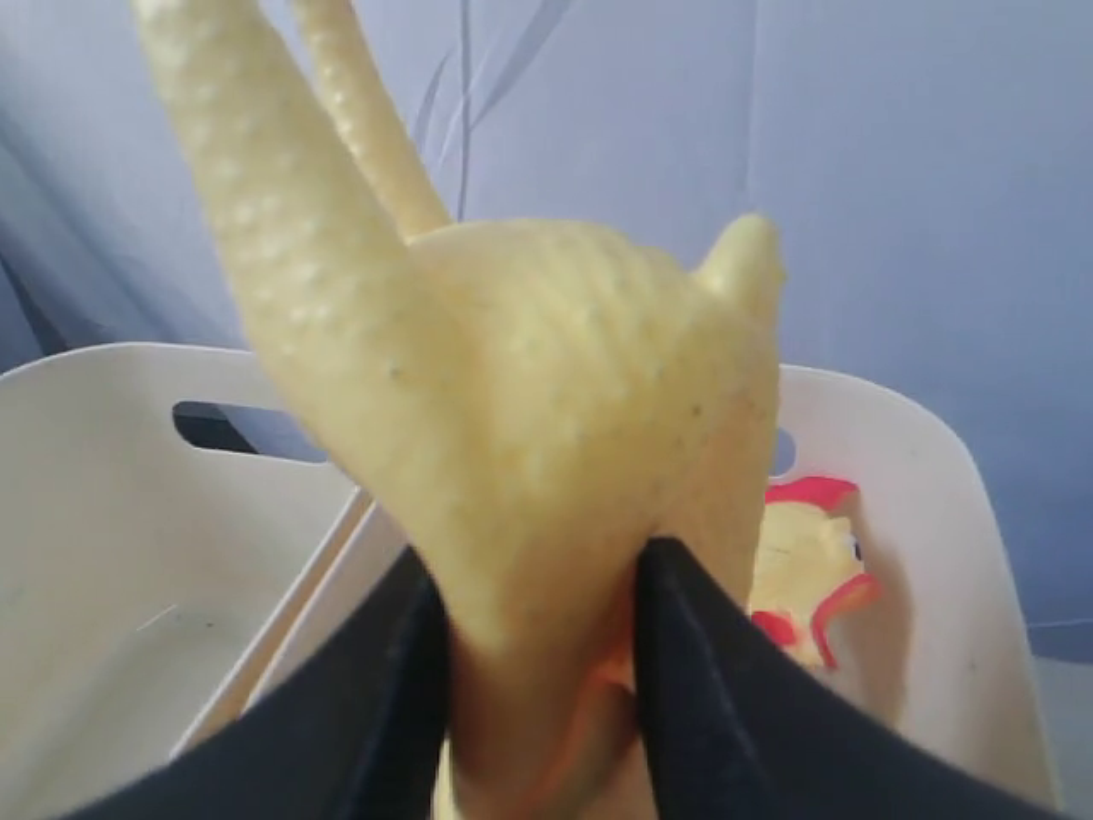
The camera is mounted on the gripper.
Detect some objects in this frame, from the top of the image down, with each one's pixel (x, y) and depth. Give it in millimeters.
white plastic bin: [139, 562], 377 mm
red and yellow toy: [810, 571], 272 mm
white plastic bin: [943, 658], 235 mm

